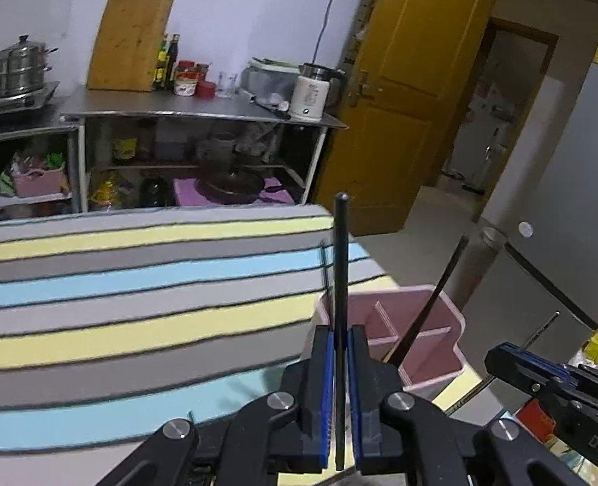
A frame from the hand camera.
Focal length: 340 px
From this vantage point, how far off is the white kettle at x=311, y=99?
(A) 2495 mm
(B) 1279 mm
B
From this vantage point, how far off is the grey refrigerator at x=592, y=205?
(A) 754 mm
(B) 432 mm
A
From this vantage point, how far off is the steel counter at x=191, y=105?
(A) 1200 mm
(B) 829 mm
A
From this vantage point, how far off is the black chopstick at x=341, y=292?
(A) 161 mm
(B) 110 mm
B
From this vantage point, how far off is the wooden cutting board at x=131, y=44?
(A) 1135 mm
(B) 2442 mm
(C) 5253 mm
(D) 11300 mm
A
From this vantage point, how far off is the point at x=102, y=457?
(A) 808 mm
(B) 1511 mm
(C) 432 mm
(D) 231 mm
D
